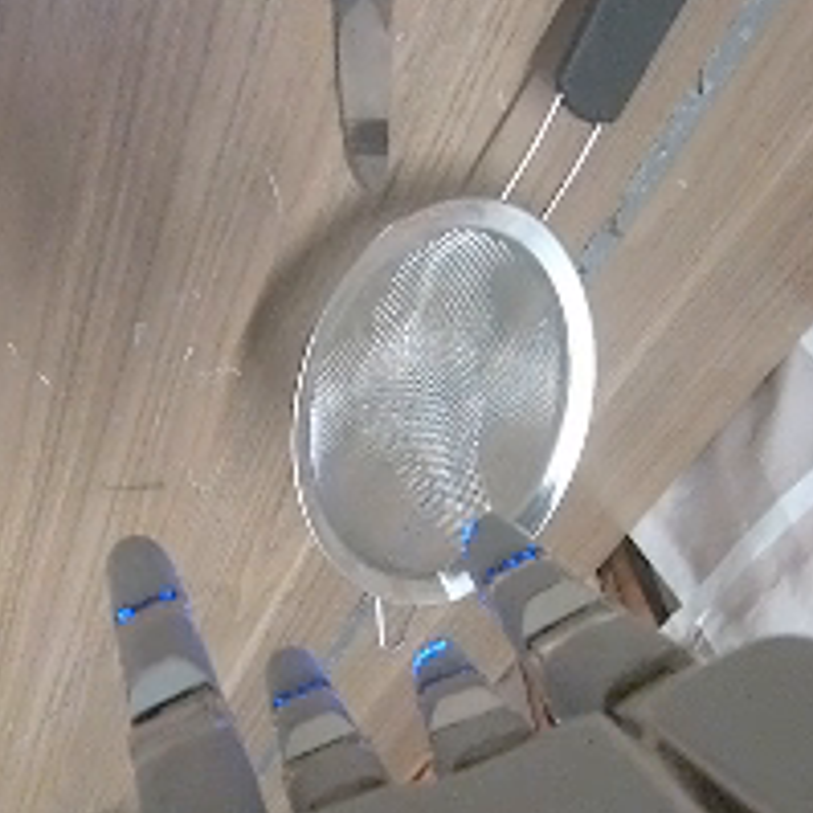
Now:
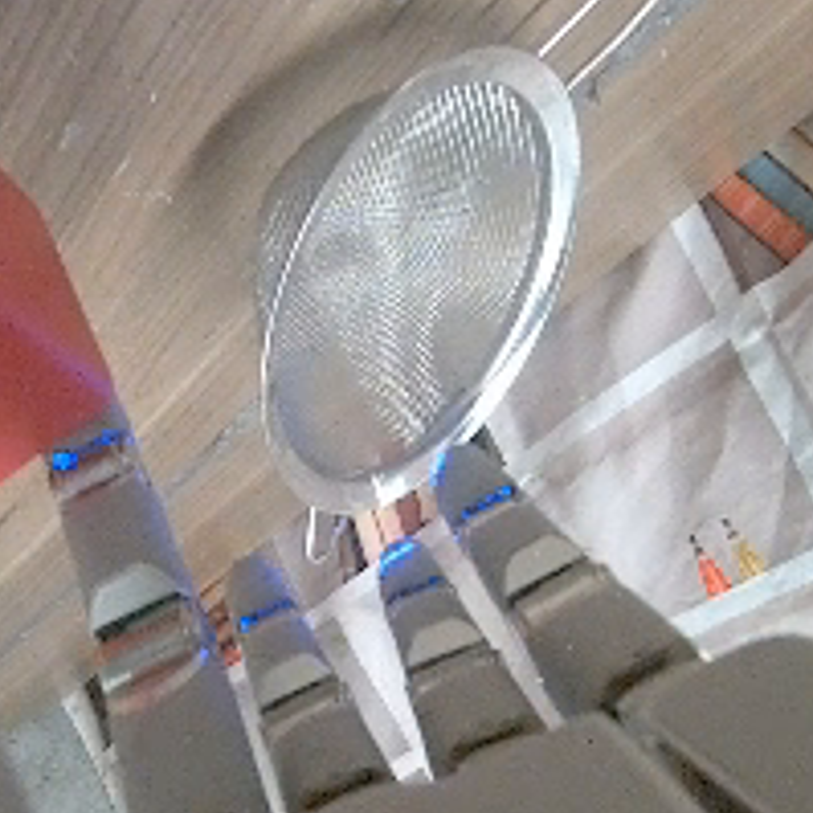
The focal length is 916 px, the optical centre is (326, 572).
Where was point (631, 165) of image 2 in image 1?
[706, 290]
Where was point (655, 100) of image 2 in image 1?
[698, 226]
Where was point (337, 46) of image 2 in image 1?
[338, 232]
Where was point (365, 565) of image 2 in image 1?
hidden
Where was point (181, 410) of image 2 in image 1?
[317, 567]
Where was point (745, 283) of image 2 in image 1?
out of view
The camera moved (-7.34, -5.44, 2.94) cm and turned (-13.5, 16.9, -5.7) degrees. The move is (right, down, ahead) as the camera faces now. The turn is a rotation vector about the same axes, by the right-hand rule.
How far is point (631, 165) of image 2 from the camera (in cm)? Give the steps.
Match in image 1: (706, 290)
Lens distortion: small, but non-square pixels can throw off triangulation
Estimated depth ≈ 45.0 cm
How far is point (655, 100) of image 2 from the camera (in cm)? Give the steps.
Match in image 1: (698, 226)
Lens distortion: small, but non-square pixels can throw off triangulation
Estimated depth ≈ 39.4 cm
